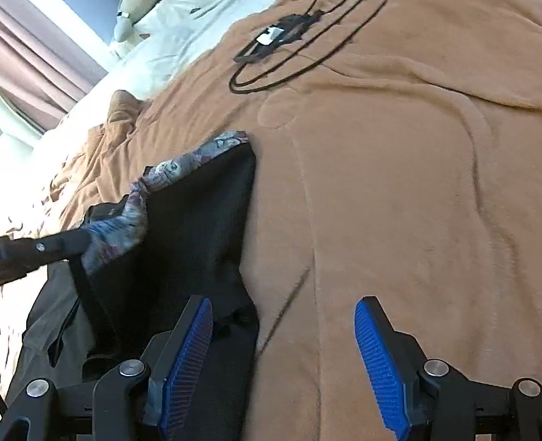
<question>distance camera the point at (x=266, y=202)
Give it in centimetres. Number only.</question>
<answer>26.4</answer>
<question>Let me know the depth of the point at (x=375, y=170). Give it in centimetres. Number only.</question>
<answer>21.5</answer>
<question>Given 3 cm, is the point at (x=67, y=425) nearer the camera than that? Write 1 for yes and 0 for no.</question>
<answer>0</answer>
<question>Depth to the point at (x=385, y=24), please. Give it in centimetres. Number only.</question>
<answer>27.8</answer>
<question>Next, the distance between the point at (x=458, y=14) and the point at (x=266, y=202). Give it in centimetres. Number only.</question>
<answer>22.8</answer>
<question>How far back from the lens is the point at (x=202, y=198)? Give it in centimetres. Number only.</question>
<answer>27.4</answer>
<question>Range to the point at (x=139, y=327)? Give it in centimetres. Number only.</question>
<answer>23.7</answer>
